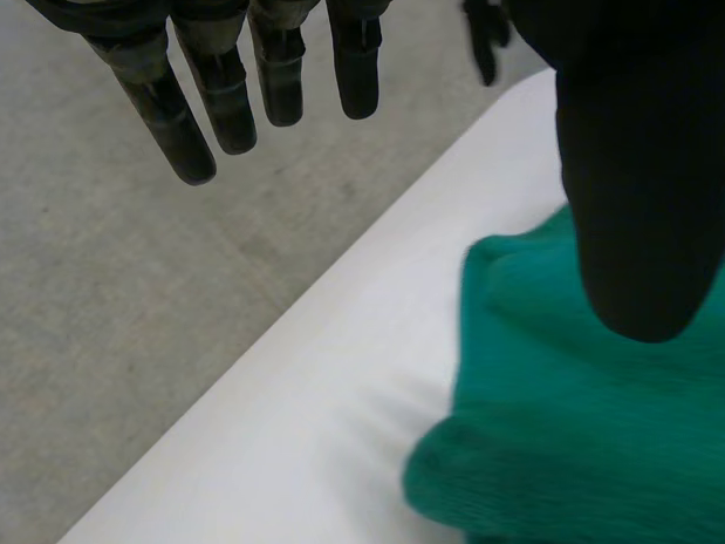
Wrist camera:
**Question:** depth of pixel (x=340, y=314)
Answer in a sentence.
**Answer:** It's roughly 58.6 cm from the lens.

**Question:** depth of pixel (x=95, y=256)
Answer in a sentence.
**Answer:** It's roughly 60.2 cm from the lens.

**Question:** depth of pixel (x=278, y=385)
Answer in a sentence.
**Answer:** It's roughly 54.4 cm from the lens.

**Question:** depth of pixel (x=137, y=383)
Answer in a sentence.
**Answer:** It's roughly 63.0 cm from the lens.

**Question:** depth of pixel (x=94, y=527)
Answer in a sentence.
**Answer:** It's roughly 55.9 cm from the lens.

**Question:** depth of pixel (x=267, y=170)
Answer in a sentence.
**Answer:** It's roughly 70.4 cm from the lens.

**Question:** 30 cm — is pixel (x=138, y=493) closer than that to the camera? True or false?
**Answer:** false

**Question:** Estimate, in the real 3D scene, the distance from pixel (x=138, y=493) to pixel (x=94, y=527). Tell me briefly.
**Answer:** Looks like 7.0 cm.

